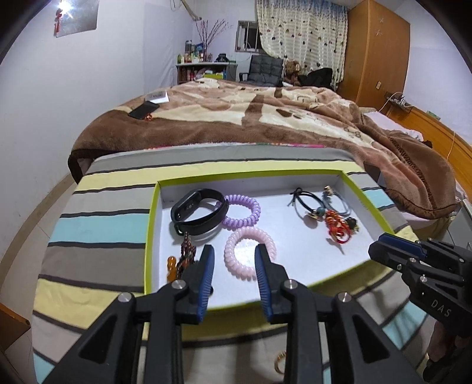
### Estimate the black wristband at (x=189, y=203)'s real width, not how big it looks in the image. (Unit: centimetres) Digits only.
6.5

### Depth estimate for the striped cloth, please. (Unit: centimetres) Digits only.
15.0

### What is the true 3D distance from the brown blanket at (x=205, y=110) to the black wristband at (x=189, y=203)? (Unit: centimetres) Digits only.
63.1

